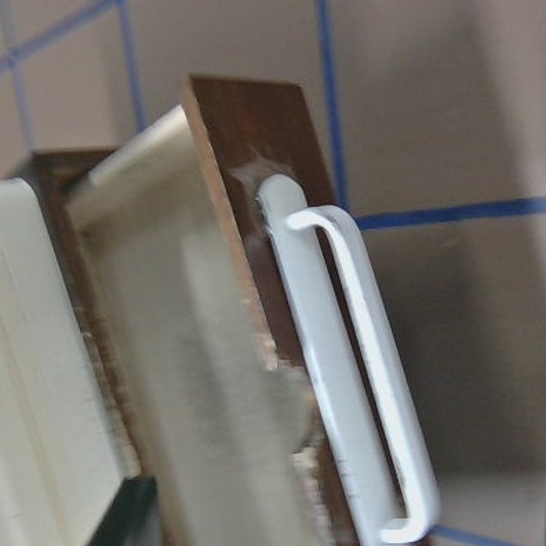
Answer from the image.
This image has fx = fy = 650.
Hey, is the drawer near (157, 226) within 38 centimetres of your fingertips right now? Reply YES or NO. YES
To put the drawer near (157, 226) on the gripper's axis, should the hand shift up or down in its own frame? up
